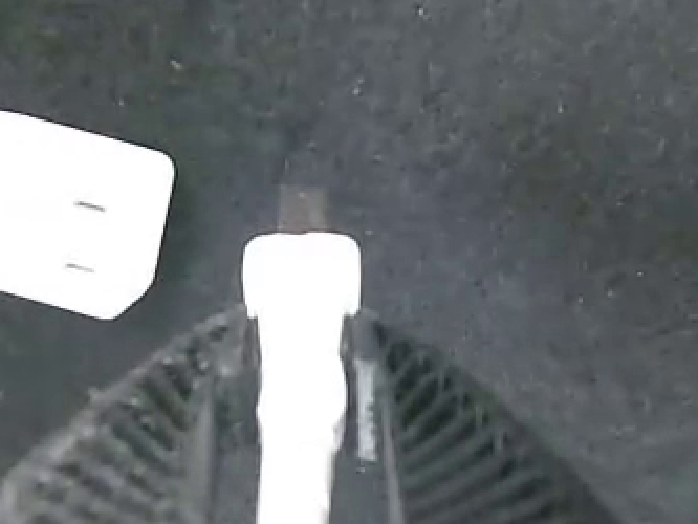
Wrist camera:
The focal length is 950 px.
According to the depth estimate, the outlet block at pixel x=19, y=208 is 7.2 in from the camera.
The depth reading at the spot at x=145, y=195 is 7.1 in.
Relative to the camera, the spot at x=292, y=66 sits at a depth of 7.1 in.
